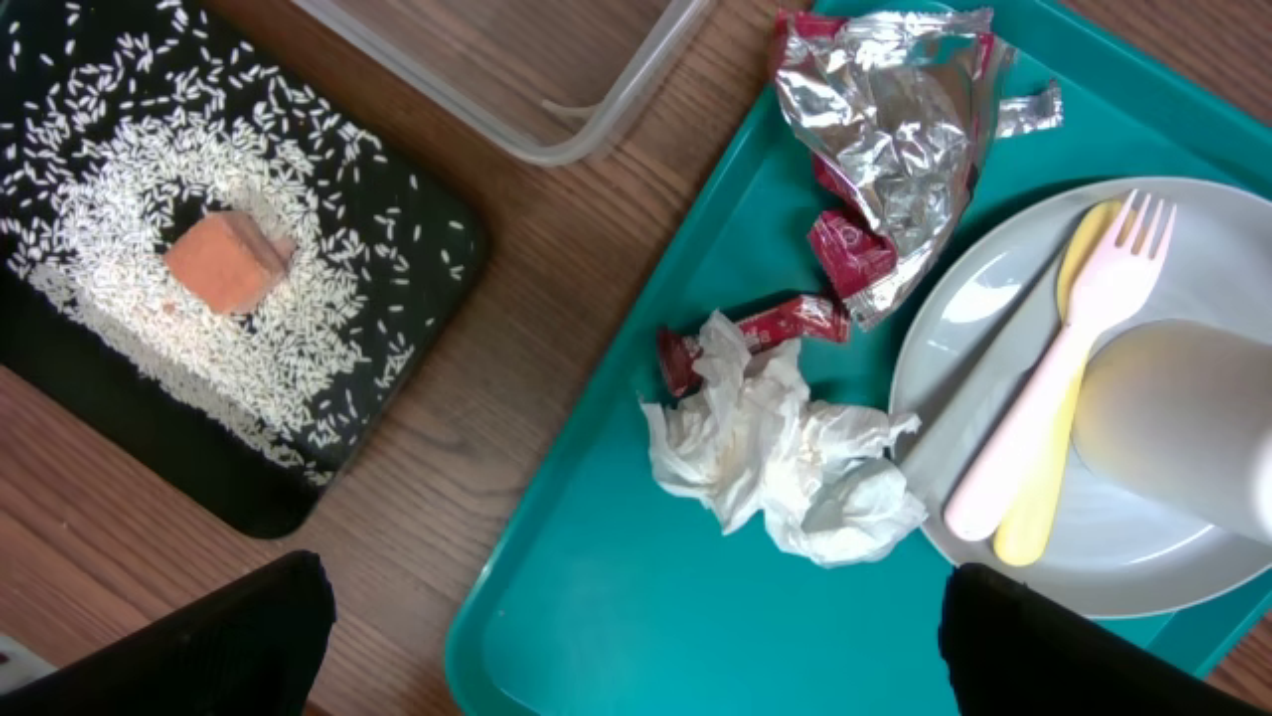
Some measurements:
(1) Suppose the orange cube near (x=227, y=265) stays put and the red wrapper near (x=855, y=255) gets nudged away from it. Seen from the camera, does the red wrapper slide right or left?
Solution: right
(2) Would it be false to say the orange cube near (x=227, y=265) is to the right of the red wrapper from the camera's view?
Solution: yes
